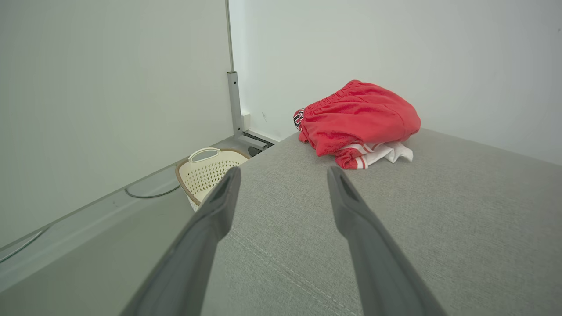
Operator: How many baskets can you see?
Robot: Just one
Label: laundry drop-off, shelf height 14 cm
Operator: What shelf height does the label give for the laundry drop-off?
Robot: The label gives a shelf height of 14 cm.
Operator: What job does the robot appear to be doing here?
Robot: It seems to be handling laundry, perhaps picking up clothes to put in a basket.
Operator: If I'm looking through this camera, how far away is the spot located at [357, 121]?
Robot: 13.0 inches.
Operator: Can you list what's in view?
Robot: Red and white cloth items, a basket, a grey surface, pale walls, a cable, gripper fingers
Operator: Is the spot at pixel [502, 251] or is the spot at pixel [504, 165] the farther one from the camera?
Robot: The spot at pixel [504, 165].
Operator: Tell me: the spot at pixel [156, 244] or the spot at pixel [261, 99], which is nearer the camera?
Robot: The spot at pixel [156, 244].
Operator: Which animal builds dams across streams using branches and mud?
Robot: Beavers build dams from branches and mud.
